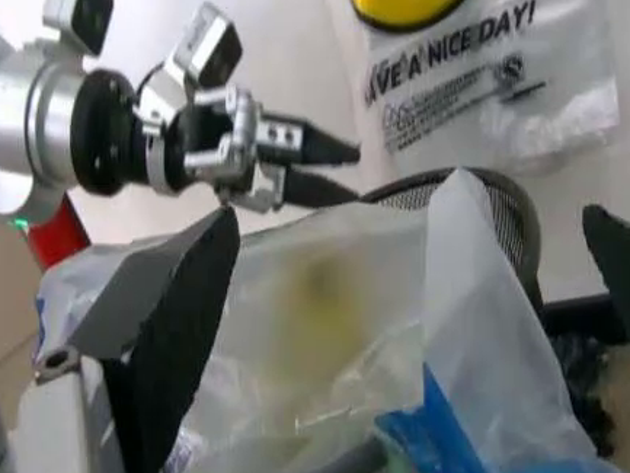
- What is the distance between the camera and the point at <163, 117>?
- Approx. 32.4 centimeters.
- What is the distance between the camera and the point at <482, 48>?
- Approx. 44.3 centimeters.
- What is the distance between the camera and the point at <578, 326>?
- Approx. 51.2 centimeters.
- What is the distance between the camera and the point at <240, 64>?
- Approx. 62.9 centimeters.
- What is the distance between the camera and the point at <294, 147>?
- Approx. 28.7 centimeters.
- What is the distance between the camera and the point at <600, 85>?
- Approx. 40.0 centimeters.
